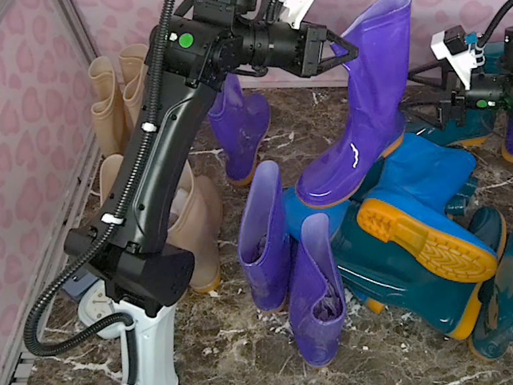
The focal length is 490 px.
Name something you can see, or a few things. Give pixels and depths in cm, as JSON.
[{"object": "beige rain boot lying", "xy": [110, 165], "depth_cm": 76.7}, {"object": "beige rain boot", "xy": [108, 109], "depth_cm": 83.8}, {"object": "large teal boot yellow sole", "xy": [381, 277], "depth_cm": 82.6}, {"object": "small white alarm clock", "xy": [95, 301], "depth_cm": 86.7}, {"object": "blue rain boot yellow sole", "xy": [418, 180], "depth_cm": 91.6}, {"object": "purple rain boot", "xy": [265, 250], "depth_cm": 66.5}]
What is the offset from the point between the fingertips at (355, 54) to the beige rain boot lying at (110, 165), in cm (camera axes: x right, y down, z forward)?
-37.3, 15.9, 9.1
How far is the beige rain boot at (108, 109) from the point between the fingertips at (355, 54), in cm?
44.4
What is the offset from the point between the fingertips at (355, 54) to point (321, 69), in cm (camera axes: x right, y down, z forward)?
-4.6, 2.5, -3.8
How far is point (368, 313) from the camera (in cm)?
87.2
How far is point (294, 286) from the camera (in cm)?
74.3
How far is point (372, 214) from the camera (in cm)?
83.1
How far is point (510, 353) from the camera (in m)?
0.829
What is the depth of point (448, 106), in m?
0.735
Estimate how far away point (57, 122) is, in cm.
108.0
